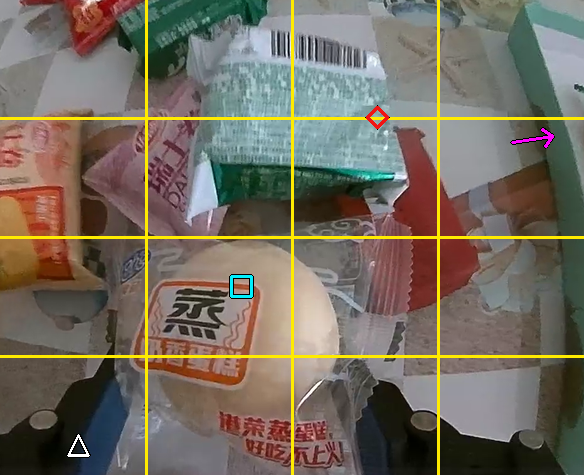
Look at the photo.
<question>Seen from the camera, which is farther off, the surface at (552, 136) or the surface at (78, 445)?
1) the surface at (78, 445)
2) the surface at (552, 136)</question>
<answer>2) the surface at (552, 136)</answer>
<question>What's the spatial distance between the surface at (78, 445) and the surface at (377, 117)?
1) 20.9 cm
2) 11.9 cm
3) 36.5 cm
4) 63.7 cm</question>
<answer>2) 11.9 cm</answer>
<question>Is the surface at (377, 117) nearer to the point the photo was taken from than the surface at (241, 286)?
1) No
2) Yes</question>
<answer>1) No</answer>
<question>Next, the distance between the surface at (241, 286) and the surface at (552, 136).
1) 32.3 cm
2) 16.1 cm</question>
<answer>2) 16.1 cm</answer>
